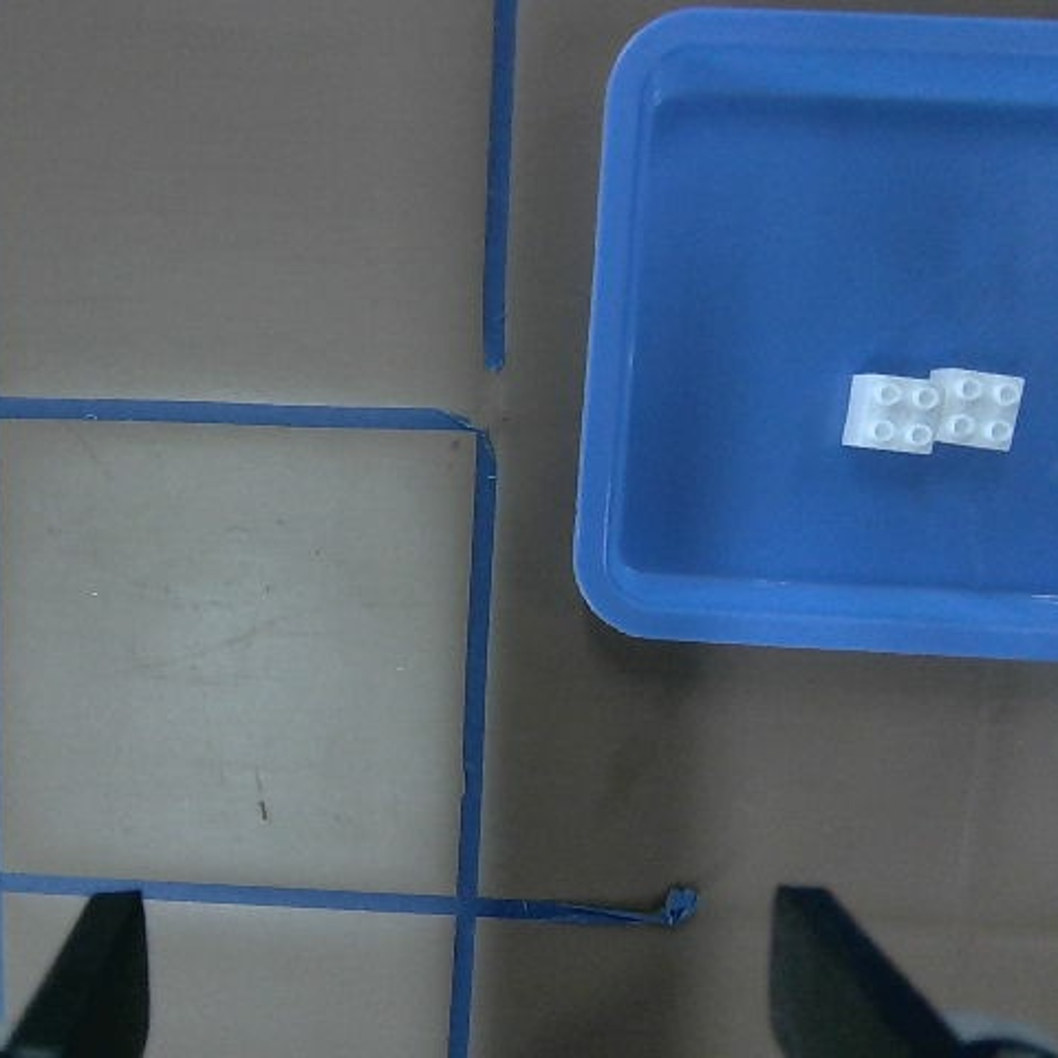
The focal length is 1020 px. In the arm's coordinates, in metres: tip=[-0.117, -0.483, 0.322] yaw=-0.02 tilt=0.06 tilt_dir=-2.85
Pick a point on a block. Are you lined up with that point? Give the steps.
Block: at (979, 402)
Going straight down, the gripper lands at: (450, 567)
Offset right in the image ≈ 0.230 m
Offset up in the image ≈ 0.076 m
Image right, in the arm's axes = (cos(yaw), sin(yaw)) = (cos(-0.02), sin(-0.02)) = (1.000, -0.020)
Image up, in the arm's axes = (-sin(yaw), cos(yaw)) = (0.020, 1.000)
Move = offset right × image right + offset up × image up = 0.230 × (1.000, -0.020) + 0.076 × (0.020, 1.000) = (0.232, 0.071) m
Goal = tip + move = (-0.117, -0.483) + (0.232, 0.071) = (0.115, -0.412) m
Distance to move = √(0.232² + 0.071²) = 0.243 m
Lined up (within 0.02 m)? 0.243 ≥ 0.02, so no
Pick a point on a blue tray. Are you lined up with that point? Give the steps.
Blue tray: at (843, 197)
Going straight down, the gripper lands at: (450, 567)
Offset right in the image ≈ 0.176 m
Offset up in the image ≈ 0.168 m
Image right, in the arm's axes = (cos(yaw), sin(yaw)) = (cos(-0.02), sin(-0.02)) = (1.000, -0.020)
Image up, in the arm's axes = (-sin(yaw), cos(yaw)) = (0.020, 1.000)
Move = offset right × image right + offset up × image up = 0.176 × (1.000, -0.020) + 0.168 × (0.020, 1.000) = (0.179, 0.164) m
Goal = tip + move = (-0.117, -0.483) + (0.179, 0.164) = (0.062, -0.319) m
Distance to move = √(0.179² + 0.164²) = 0.243 m
Lined up (within 0.02 m)? 0.243 ≥ 0.02, so no
